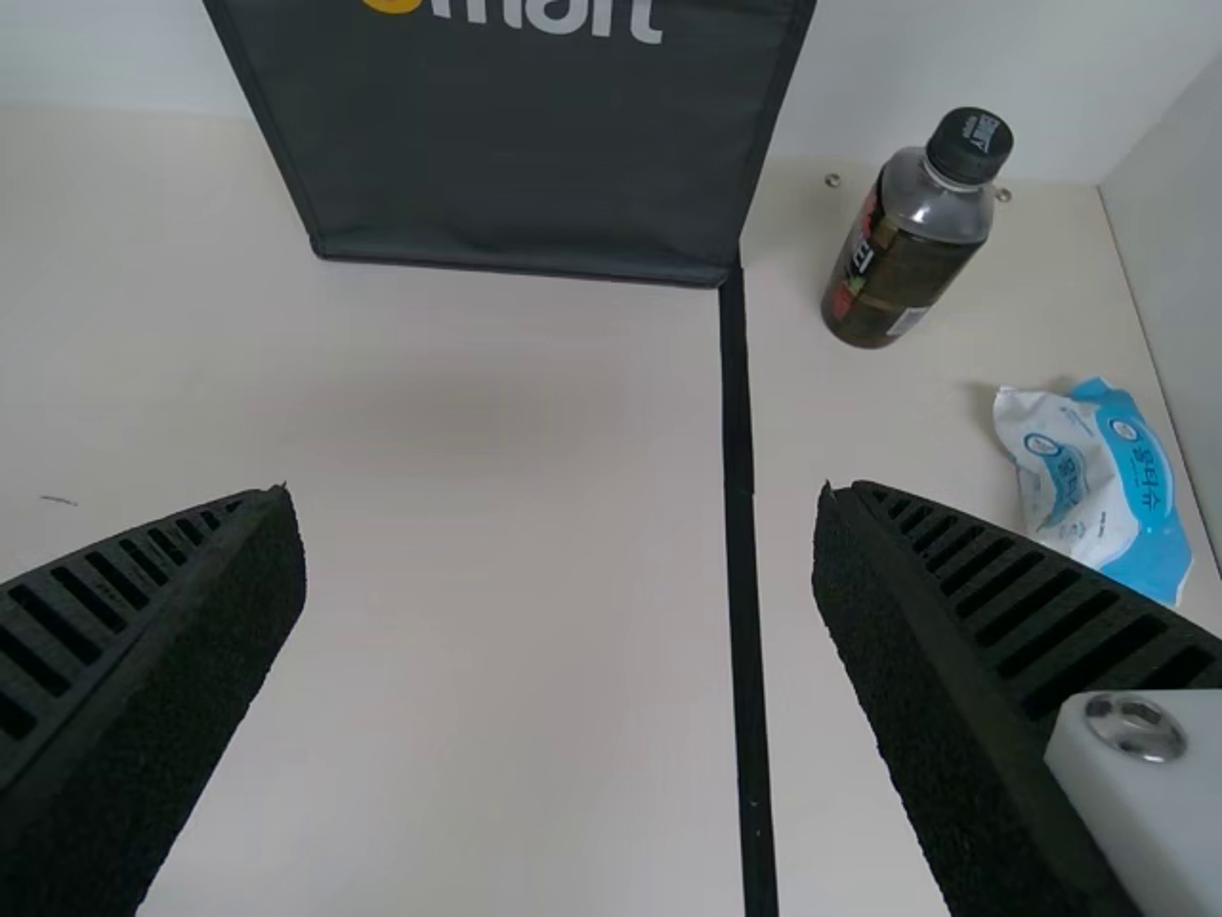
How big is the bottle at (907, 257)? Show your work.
Physical span ≈ 16.3 cm
Edge pixels: (863, 345), (981, 110)
Apparent span = √((981 − 863)² + (345 − 110)²) = 263 px
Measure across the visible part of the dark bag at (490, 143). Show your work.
Physical span ≈ 29.1 cm
Edge pixels: (268, 143), (768, 143)
Apparent span = 768 − 268 = 500 px
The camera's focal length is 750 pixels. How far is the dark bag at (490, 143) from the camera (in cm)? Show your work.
Depth = focal length × physical span ÷ apparent span = 750 × 29.1 ÷ 500 = 43.6 cm
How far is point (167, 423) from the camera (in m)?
0.465
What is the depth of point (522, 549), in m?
0.447
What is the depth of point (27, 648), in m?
0.075
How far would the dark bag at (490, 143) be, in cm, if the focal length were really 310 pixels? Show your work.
Depth = focal length × physical span ÷ apparent span = 310 × 29.1 ÷ 500 = 18.0 cm
